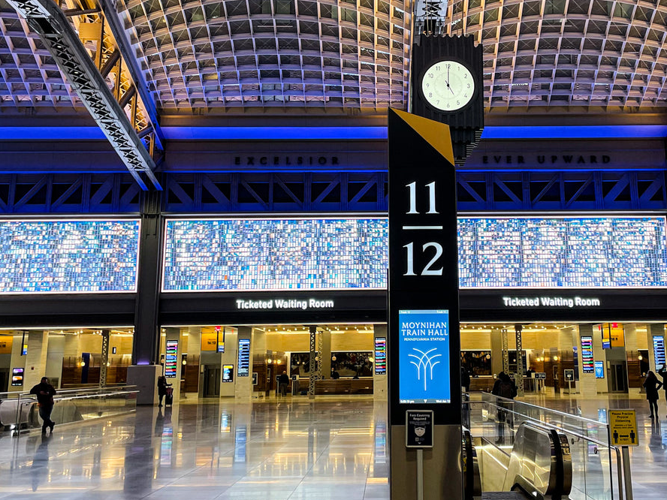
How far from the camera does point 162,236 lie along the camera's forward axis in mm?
34170

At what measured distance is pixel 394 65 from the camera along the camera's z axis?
31.2 metres

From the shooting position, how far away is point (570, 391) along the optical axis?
3363cm

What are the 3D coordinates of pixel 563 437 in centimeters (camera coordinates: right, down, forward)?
(272, 222, 736)

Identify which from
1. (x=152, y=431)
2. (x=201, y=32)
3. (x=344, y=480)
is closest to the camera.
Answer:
(x=344, y=480)

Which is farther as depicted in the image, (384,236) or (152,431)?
(384,236)

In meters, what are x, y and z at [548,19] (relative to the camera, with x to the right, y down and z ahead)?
(9.26, -9.90, 27.28)

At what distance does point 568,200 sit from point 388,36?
12.8 metres

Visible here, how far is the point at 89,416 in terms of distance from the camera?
2379 cm

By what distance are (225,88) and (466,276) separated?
15284 mm

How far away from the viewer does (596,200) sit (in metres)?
32.7

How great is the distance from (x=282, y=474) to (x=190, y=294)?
957 inches

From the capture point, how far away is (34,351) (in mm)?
35817

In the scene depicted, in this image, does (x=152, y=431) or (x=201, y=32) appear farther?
(x=201, y=32)

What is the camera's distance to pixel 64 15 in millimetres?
21922

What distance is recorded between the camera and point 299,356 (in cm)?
3908

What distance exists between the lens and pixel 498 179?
33.5m

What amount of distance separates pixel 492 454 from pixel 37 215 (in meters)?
28.4

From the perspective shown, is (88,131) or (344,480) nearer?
(344,480)

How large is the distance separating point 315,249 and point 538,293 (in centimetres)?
1175

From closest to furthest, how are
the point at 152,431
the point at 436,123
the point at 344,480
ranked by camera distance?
the point at 436,123, the point at 344,480, the point at 152,431

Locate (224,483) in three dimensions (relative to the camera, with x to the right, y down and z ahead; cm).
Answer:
(-158, 342, 957)

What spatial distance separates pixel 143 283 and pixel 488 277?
17.5m
